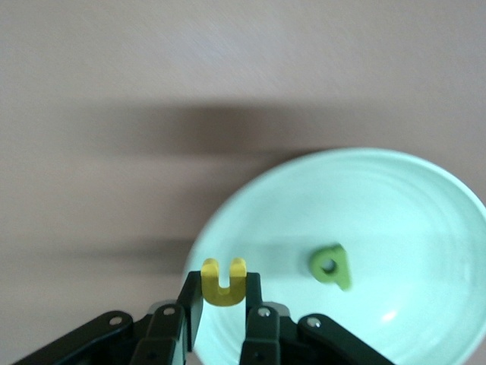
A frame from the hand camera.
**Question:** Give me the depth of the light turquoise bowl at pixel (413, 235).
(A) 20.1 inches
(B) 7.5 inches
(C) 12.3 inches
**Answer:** B

